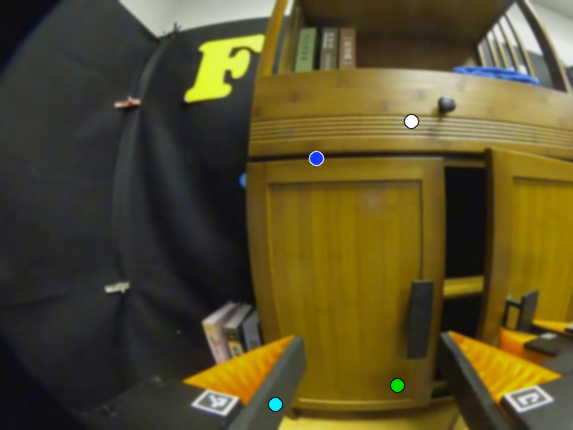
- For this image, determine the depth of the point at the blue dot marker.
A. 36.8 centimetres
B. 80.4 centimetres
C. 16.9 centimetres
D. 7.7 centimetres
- A
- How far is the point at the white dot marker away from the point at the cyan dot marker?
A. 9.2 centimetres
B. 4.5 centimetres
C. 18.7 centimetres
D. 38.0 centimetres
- D
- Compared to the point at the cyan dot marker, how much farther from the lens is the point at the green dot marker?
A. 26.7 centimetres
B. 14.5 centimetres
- A
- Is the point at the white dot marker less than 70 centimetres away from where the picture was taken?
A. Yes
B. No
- A
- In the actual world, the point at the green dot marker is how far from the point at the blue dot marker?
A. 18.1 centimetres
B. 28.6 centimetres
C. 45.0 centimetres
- C
